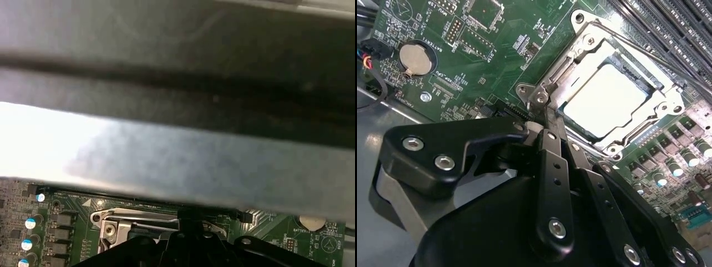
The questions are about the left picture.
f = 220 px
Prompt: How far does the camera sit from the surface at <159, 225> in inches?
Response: 6.4

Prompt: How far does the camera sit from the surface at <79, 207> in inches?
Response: 6.6

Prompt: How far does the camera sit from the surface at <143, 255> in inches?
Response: 3.7

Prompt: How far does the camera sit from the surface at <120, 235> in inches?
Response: 6.3

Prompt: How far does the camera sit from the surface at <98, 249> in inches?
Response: 6.3

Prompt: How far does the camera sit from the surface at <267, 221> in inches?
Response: 6.6

